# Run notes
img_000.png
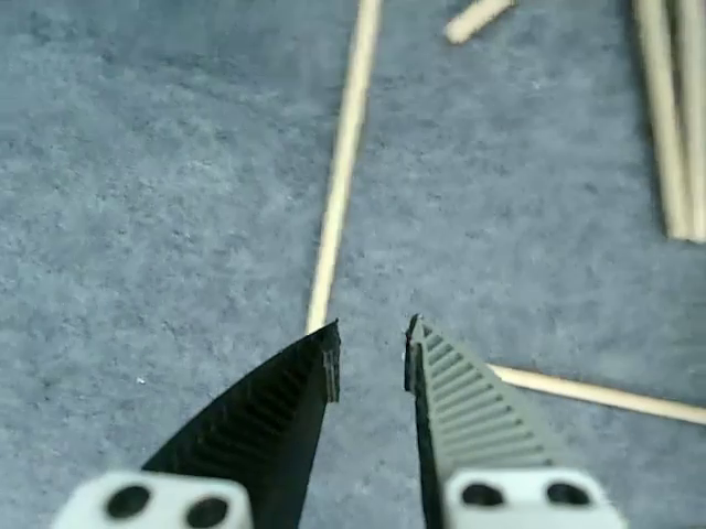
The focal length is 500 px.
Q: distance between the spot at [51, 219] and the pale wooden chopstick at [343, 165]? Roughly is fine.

Best guess: 0.10 m.

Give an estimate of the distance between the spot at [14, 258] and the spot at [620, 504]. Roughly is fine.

Around 0.26 m.

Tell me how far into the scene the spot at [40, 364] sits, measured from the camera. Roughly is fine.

Looks like 0.20 m.

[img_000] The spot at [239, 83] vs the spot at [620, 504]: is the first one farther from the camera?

Nope.

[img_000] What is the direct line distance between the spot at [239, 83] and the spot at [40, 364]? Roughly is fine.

Around 0.14 m, point to point.

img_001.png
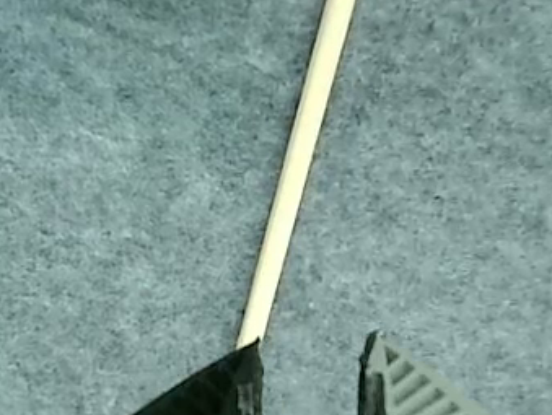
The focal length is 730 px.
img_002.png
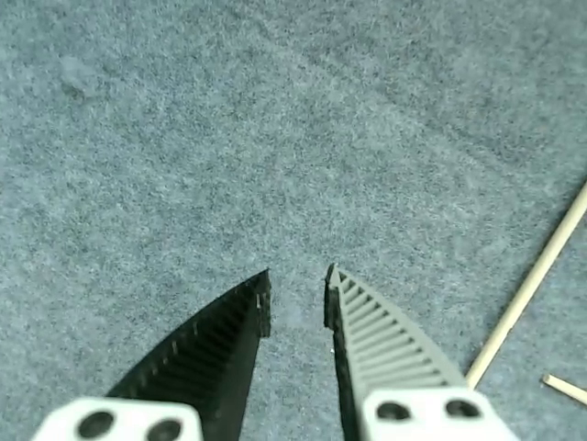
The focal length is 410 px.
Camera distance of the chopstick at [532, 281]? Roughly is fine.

The chopstick at [532, 281] sits about 0.19 m away.

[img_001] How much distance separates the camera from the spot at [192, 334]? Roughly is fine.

Its depth is about 0.18 m.

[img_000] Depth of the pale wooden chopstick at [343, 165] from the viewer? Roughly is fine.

It's about 0.16 m away.

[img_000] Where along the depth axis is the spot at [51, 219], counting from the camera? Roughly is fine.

0.17 m.

